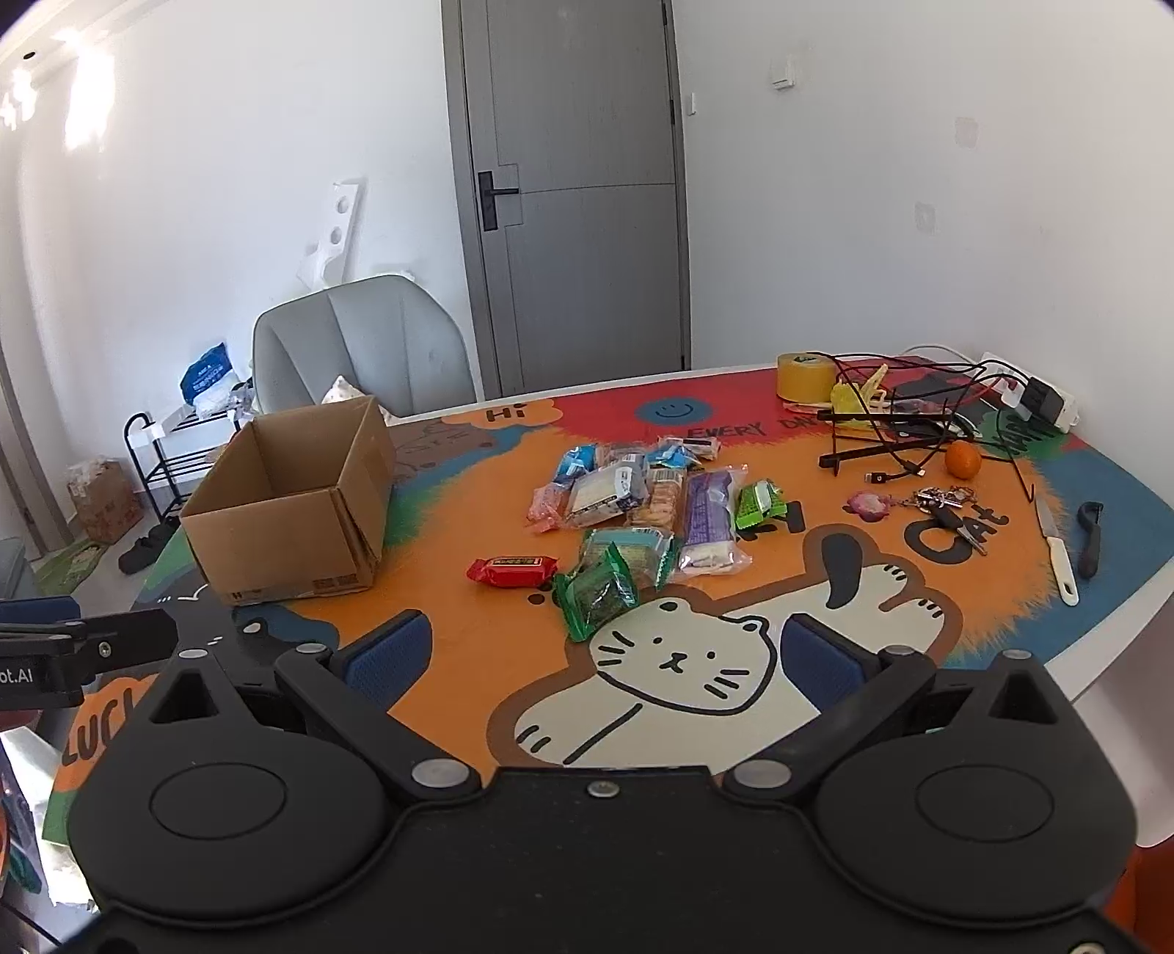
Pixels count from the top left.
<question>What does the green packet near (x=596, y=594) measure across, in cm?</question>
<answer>5 centimetres</answer>
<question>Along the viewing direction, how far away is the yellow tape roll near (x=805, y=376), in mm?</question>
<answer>647 millimetres</answer>
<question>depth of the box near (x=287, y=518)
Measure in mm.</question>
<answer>355 millimetres</answer>
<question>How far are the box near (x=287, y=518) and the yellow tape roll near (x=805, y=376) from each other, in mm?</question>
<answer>588 millimetres</answer>
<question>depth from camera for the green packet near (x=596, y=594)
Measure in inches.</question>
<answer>14 inches</answer>
